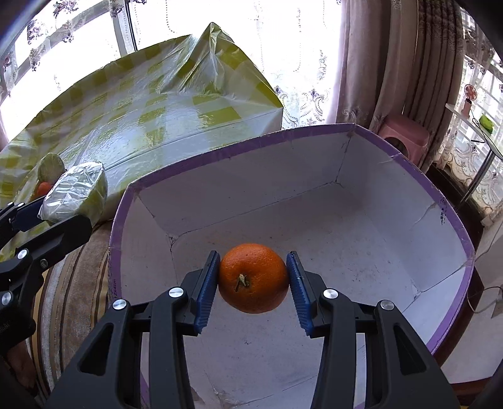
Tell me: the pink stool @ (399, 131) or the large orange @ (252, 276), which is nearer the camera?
the large orange
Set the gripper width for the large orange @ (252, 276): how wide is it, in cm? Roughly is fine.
4cm
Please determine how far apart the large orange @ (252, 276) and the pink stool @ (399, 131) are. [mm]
1080mm
